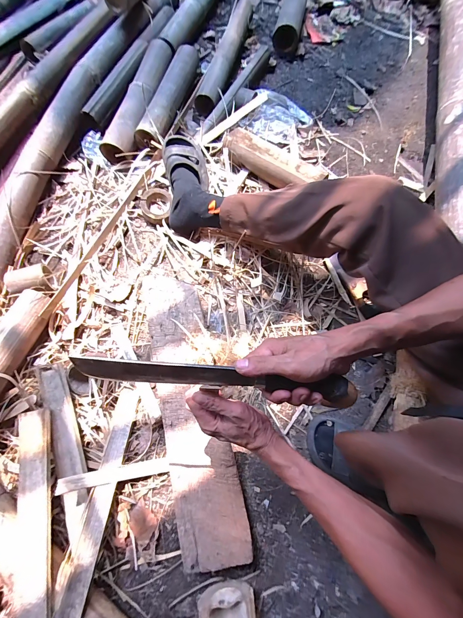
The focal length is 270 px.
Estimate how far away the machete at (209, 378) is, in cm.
31.0
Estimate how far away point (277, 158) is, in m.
0.694
